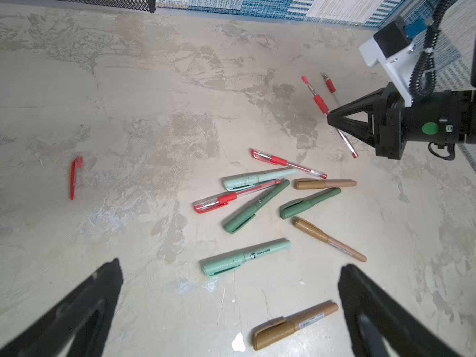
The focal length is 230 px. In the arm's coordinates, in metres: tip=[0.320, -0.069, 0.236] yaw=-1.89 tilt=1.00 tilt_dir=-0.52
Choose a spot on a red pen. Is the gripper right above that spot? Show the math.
Red pen: at (214, 202)
Where the gripper would land: (173, 280)
Gap right in the picture ≈ 0.047 m
Gap up in the picture ≈ 0.093 m
Picture right, in the arm's axes = (cos(yaw), sin(yaw)) = (cos(-1.89), sin(-1.89)) = (-0.314, -0.949)
Picture up, in the arm's axes = (-sin(yaw), cos(yaw)) = (0.949, -0.314)
Move = gap right × picture right + gap up × picture up = 0.047 × (-0.314, -0.949) + 0.093 × (0.949, -0.314) = (0.073, -0.074) m
Target = tip + move = (0.320, -0.069) + (0.073, -0.074) = (0.393, -0.143) m
Length of the move = √(0.073² + (-0.074)²) = 0.104 m
Lined up (within 0.02 m)? 0.104 ≥ 0.02, so no
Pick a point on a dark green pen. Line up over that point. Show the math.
Dark green pen: at (239, 220)
Where the gripper would land: (173, 280)
Gap right in the picture ≈ 0.083 m
Gap up in the picture ≈ 0.070 m
Picture right, in the arm's axes = (cos(yaw), sin(yaw)) = (cos(-1.89), sin(-1.89)) = (-0.314, -0.949)
Picture up, in the arm's axes = (-sin(yaw), cos(yaw)) = (0.949, -0.314)
Move = gap right × picture right + gap up × picture up = 0.083 × (-0.314, -0.949) + 0.070 × (0.949, -0.314) = (0.040, -0.101) m
Target = tip + move = (0.320, -0.069) + (0.040, -0.101) = (0.360, -0.170) m
Length of the move = √(0.040² + (-0.101)²) = 0.109 m
Lined up already (within 0.02 m)? 0.109 ≥ 0.02, so no
